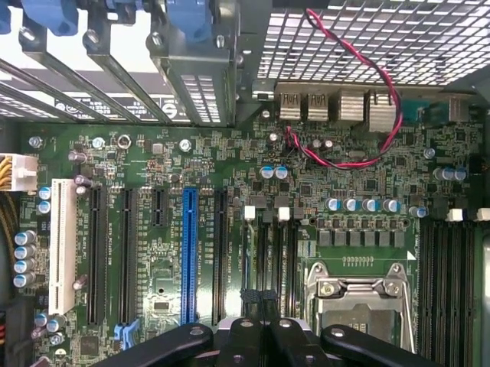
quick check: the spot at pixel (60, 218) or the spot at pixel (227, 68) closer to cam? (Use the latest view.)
The spot at pixel (227, 68).

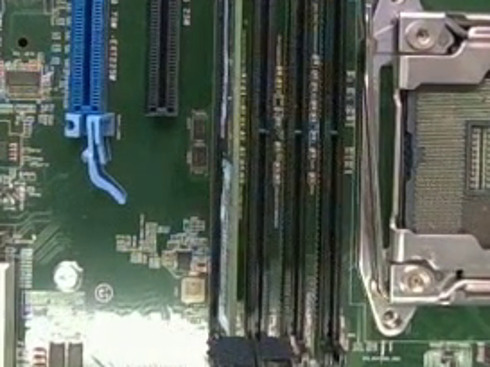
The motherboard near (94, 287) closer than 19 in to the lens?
Yes.

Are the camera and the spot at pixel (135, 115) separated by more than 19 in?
No.

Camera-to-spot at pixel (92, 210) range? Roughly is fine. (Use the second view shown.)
Roughly 8 in.

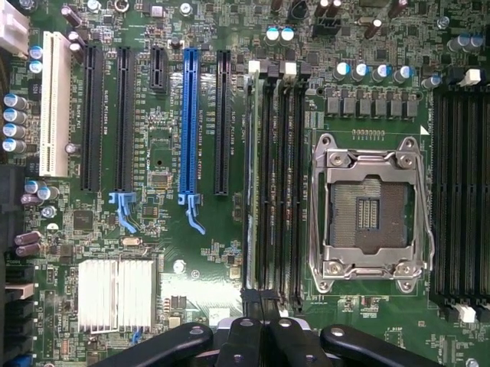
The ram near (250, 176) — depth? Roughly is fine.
Roughly 8 in.

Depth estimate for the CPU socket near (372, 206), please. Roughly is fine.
Roughly 8 in.

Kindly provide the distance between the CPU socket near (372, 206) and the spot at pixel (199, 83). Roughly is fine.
Roughly 5 in.

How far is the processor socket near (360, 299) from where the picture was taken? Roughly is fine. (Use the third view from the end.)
Roughly 8 in.

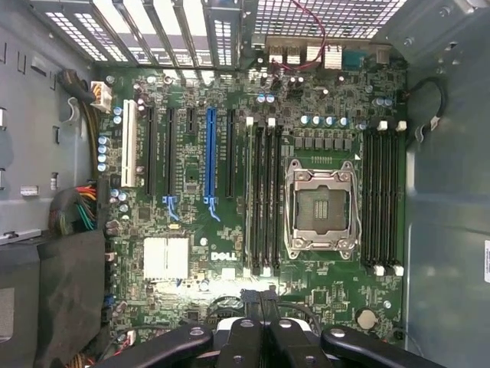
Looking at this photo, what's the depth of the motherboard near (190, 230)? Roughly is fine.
Roughly 12 in.

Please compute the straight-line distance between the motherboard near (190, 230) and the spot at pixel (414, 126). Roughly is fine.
Roughly 10 in.

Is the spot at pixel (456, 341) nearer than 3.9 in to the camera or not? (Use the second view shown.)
No.

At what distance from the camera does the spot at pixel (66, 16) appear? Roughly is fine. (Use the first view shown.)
Roughly 3 in.

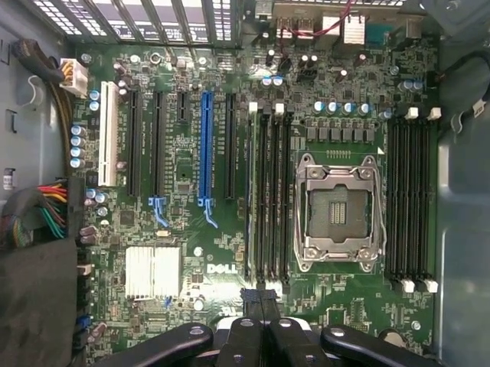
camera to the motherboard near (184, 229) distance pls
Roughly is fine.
Roughly 10 in.

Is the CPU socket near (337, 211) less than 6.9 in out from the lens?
No.

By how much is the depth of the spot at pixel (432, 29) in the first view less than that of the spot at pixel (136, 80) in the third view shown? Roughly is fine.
3 in.

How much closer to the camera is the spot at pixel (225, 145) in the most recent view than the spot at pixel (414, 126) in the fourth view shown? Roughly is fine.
2 in.

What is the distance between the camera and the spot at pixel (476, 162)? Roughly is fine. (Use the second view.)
Roughly 8 in.

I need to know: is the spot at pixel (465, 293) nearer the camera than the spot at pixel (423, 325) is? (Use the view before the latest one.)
Yes.

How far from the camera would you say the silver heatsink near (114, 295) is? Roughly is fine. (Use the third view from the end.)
Roughly 7 in.

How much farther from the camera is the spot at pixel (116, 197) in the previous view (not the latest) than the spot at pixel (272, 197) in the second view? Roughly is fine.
4 in.

